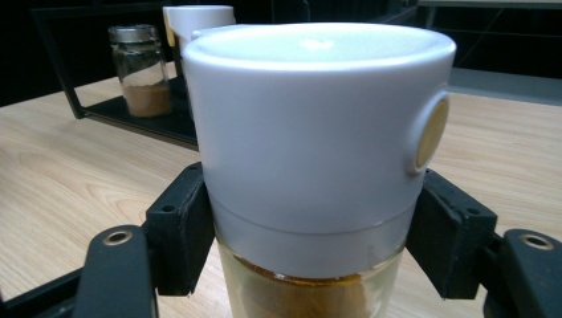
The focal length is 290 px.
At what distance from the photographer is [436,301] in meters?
0.16

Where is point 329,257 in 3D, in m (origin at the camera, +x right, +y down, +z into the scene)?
(0.011, 0.021, 0.062)

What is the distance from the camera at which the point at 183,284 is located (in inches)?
2.73

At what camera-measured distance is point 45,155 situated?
11.67 inches

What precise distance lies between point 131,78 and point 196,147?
0.12m

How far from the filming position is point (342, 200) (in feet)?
0.18

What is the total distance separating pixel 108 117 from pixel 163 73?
0.304 feet

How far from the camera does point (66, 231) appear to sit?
19.8 centimetres

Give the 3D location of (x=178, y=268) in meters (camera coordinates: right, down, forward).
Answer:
(-0.024, 0.026, 0.068)

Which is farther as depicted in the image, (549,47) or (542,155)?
(549,47)

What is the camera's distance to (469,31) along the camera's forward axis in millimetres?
1630

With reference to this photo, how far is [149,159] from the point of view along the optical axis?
0.930ft

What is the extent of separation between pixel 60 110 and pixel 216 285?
40.1cm

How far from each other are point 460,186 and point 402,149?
229 millimetres

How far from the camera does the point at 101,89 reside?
0.50 meters

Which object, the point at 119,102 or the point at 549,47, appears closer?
the point at 119,102

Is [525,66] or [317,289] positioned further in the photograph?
[525,66]

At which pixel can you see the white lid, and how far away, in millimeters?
[312,125], 47 millimeters
